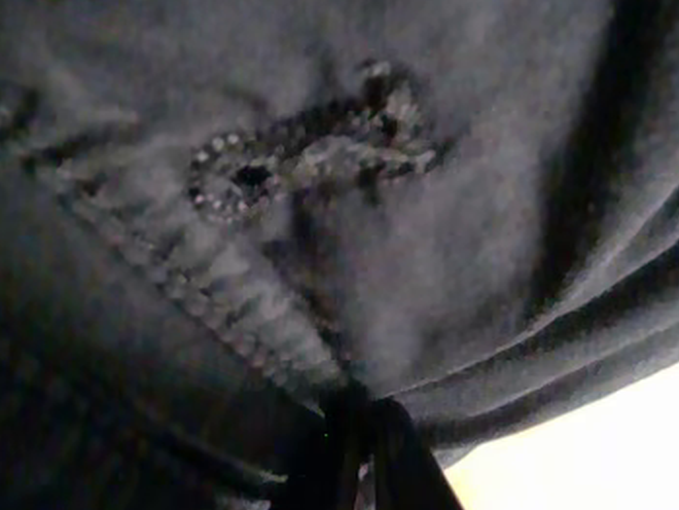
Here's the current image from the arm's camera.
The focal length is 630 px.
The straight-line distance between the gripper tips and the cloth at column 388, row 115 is 4.9 cm.
